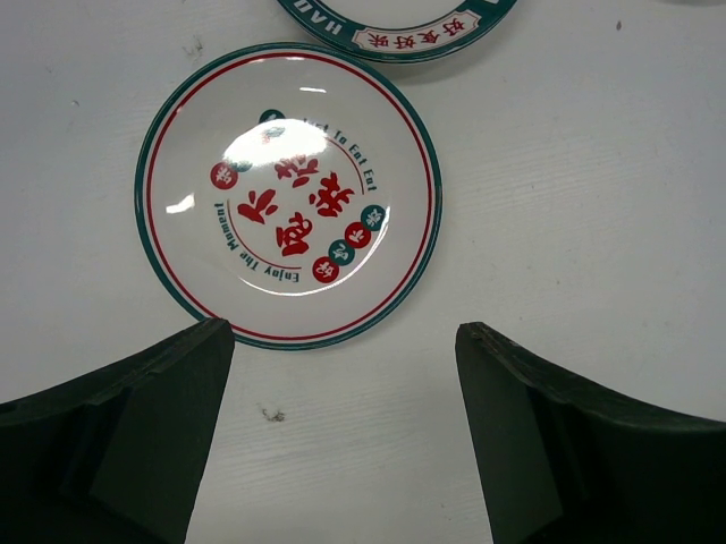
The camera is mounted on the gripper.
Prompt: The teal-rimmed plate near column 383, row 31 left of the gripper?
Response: No.

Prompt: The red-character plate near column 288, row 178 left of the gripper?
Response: Yes.

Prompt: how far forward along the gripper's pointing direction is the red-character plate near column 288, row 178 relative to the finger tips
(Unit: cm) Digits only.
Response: 16.4

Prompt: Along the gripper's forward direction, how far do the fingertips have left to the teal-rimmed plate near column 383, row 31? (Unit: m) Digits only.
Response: 0.244

